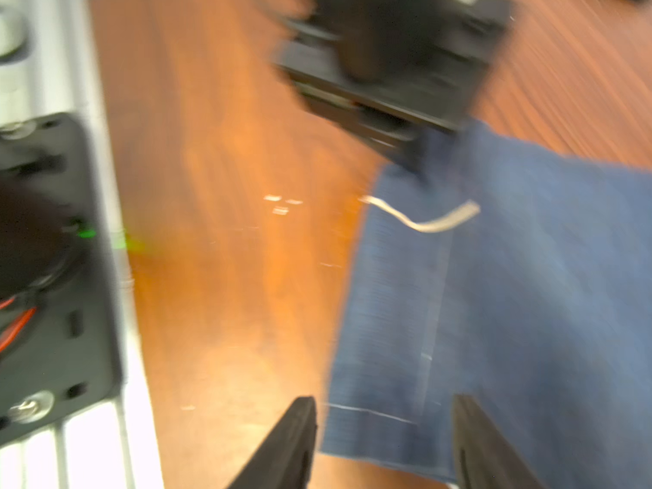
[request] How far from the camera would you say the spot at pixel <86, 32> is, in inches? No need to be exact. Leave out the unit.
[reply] 12
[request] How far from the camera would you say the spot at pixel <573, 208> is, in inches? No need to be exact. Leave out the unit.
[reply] 8
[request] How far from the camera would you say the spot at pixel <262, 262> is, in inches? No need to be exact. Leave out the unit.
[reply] 8
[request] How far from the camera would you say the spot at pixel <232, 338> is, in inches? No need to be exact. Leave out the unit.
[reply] 8
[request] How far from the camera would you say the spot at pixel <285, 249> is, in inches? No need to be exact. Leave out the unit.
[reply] 8
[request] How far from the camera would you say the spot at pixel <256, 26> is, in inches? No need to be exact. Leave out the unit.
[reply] 12
